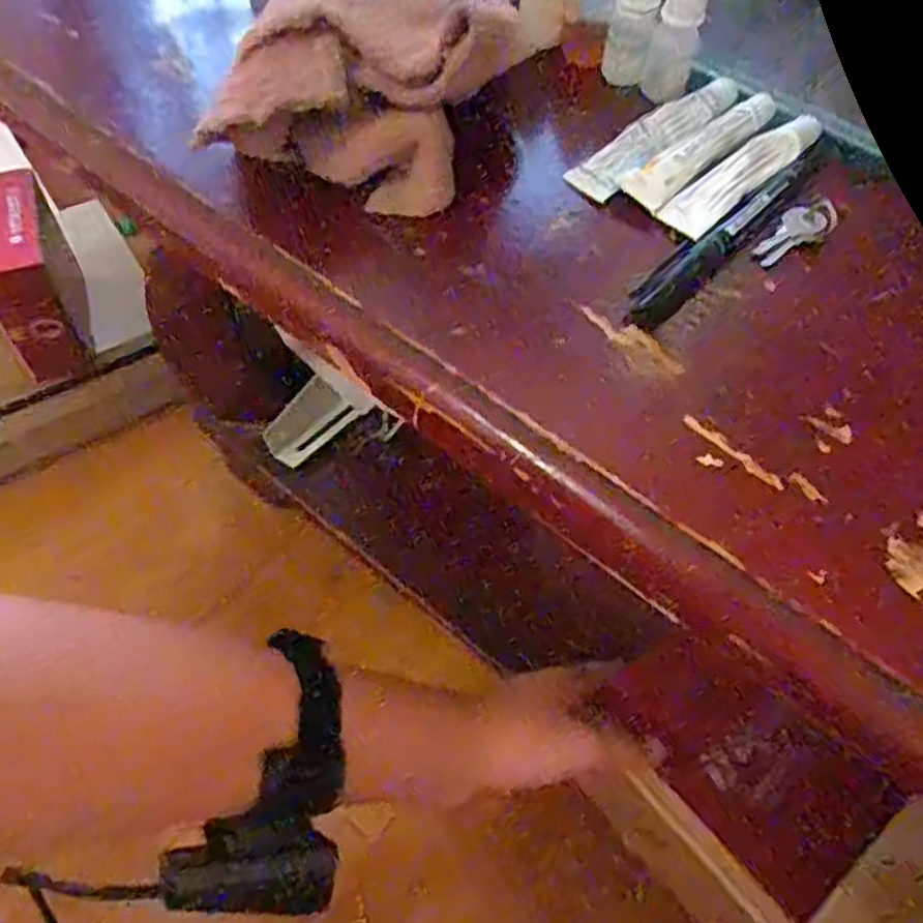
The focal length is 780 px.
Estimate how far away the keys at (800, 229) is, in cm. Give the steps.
Endpoints: (751, 253), (836, 211)
True span ≈ 4.0 cm
Span in the image = √((836 − 751)² + (253 − 211)²) = 95 px
Distance from the camera = focal length × true span ÷ span in the image = 780 × 4.0 ÷ 95 = 32.8 cm
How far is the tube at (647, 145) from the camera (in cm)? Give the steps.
Endpoints: (579, 193), (732, 80)
True span ≈ 8.7 cm
Span in the image = √((732 − 579)² + (193 − 80)²) = 190 px
Distance from the camera = focal length × true span ÷ span in the image = 780 × 8.7 ÷ 190 = 35.7 cm
